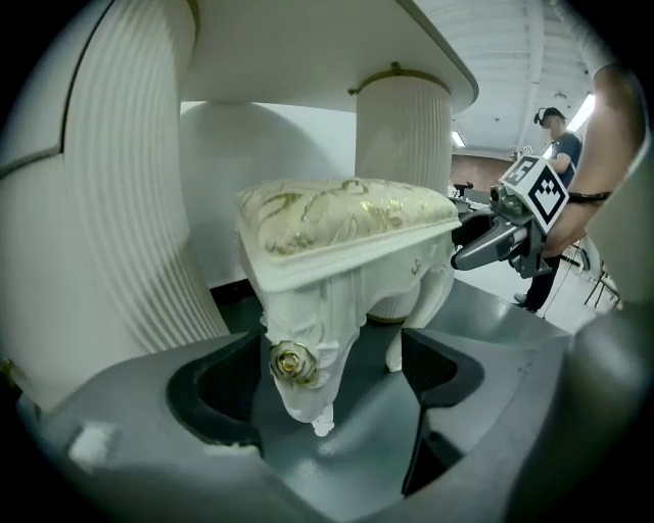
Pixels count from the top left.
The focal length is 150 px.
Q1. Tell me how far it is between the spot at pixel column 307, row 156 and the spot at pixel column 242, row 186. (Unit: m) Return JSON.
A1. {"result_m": 0.289}

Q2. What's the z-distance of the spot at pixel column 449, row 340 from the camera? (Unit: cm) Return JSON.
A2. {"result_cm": 7.6}

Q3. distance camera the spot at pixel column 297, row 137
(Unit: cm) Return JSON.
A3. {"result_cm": 51.4}

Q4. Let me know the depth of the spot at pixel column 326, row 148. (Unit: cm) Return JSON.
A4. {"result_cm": 60.0}

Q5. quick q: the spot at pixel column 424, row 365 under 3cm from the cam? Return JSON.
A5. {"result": false}

